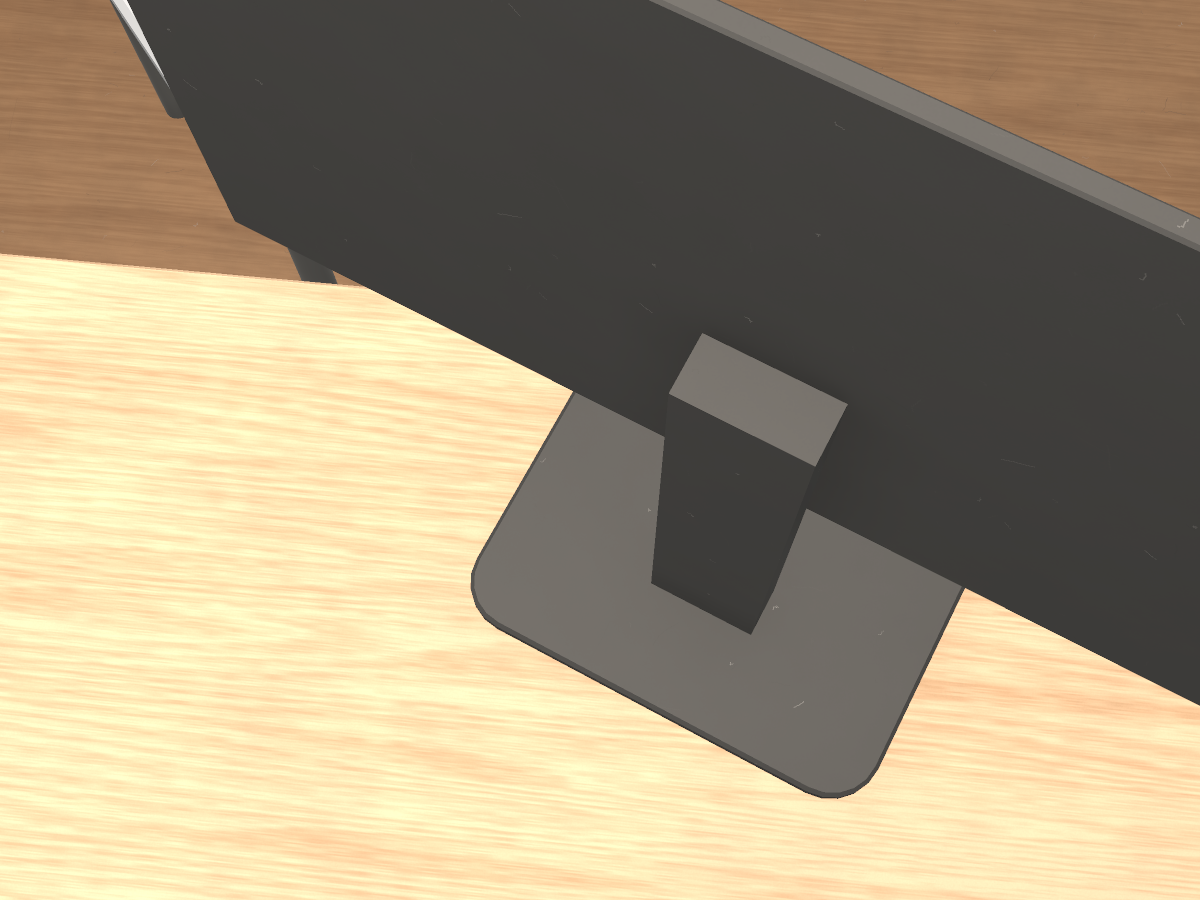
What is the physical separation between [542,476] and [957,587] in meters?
0.213

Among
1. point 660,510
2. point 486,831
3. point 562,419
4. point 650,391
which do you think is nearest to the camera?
point 650,391

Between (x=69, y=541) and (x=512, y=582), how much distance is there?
22.6cm

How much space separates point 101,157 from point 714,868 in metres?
1.253

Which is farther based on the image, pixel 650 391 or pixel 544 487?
pixel 544 487

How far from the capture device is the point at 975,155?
388 mm

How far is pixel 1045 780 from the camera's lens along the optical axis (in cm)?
79.2

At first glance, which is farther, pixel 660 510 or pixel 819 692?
pixel 819 692

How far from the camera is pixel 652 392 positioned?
2.126ft

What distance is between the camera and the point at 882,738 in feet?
2.589

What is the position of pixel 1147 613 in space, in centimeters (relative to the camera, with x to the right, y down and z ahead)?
(19.7, 5.9, 59.3)

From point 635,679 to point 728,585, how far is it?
0.085 metres

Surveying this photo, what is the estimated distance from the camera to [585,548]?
32.27 inches

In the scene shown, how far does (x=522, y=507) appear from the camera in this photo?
0.827 meters

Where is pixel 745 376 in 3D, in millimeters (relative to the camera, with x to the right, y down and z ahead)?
(49, -25, 559)

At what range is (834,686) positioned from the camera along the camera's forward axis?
79.7 cm

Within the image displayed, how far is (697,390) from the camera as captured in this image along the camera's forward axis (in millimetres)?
558

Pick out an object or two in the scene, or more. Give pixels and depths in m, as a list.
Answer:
- monitor (797, 316): 0.518 m
